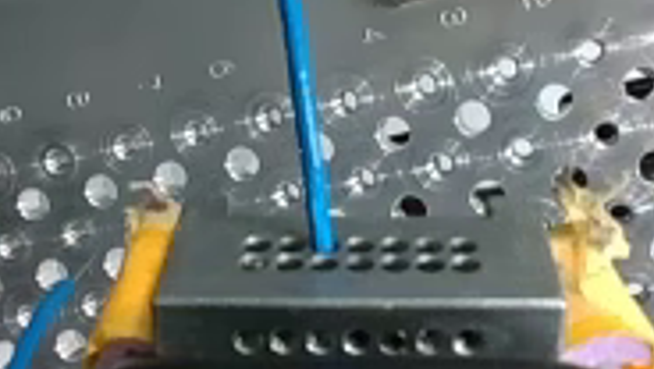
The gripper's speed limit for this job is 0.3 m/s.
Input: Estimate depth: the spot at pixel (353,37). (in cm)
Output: It's 28.7 centimeters away.
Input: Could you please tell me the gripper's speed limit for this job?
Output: The gripper's speed limit for this job is 0.3 m/s.
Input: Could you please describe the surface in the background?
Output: It is a grey metal surface with rows of round holes and some markings on it.
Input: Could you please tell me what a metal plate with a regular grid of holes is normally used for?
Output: It is normally used for mounting and securing parts or equipment at chosen positions.
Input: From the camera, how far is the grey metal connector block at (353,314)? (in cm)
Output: The camera is 10.4 centimeters from the grey metal connector block at (353,314).
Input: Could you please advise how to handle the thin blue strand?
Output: Please hold it gently and avoid bending or pulling it sharply.
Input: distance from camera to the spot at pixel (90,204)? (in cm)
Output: Roughly 29.5 centimeters.
